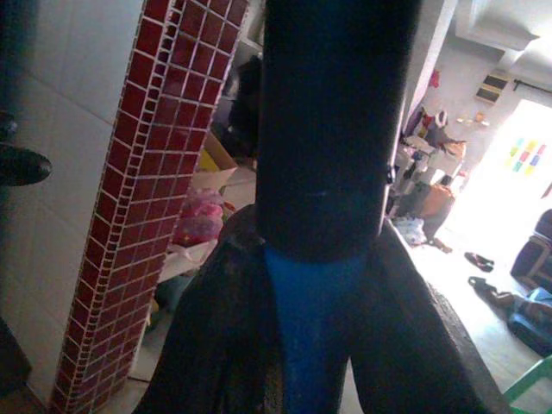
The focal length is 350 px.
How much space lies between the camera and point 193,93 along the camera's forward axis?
0.628m

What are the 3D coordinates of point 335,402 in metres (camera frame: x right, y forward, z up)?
(0.013, 0.078, -0.044)

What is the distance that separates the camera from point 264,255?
66 millimetres

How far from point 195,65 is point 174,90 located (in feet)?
0.188

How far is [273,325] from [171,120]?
0.598 meters

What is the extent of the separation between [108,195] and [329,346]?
25.04 inches

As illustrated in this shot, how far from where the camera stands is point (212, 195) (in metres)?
1.031

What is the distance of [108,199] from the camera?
2.051 ft

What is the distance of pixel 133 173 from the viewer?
0.603m

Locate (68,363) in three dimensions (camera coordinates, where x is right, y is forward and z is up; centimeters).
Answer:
(-44.0, 74.9, -34.2)

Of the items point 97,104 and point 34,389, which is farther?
point 34,389

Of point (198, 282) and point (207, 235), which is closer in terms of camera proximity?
point (198, 282)

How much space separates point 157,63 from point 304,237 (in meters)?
0.553

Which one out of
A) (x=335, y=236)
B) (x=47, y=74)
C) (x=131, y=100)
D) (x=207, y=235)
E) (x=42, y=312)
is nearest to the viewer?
(x=335, y=236)

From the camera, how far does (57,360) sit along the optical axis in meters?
0.787

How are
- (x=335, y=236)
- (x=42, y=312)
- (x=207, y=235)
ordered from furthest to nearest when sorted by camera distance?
(x=207, y=235) → (x=42, y=312) → (x=335, y=236)

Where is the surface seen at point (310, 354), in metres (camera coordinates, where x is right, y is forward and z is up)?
(0.007, 0.070, -0.030)

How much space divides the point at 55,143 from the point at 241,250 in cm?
76.6

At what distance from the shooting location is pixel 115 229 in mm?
634

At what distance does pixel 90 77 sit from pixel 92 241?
29.4 centimetres

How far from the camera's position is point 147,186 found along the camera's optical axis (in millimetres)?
641

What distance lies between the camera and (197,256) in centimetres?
99.5
